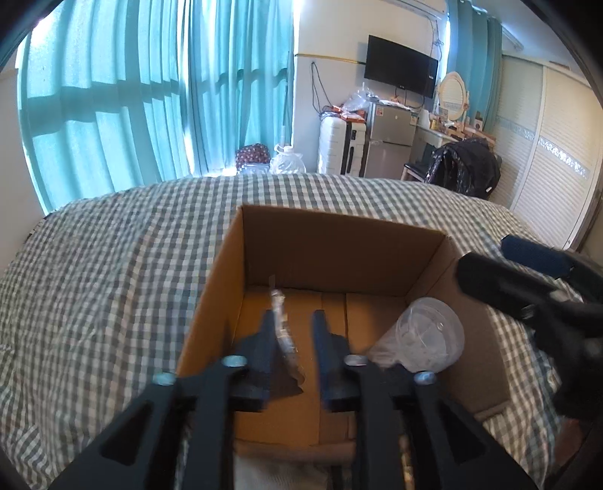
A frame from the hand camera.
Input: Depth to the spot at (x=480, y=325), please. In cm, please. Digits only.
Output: 14.1
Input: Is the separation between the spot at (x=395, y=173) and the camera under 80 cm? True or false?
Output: false
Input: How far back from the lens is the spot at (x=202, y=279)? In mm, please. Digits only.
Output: 275
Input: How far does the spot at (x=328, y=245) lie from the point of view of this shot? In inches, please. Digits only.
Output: 8.9
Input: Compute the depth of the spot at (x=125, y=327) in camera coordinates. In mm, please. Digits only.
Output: 215
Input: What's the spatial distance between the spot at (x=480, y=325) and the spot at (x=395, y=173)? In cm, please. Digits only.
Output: 192.9
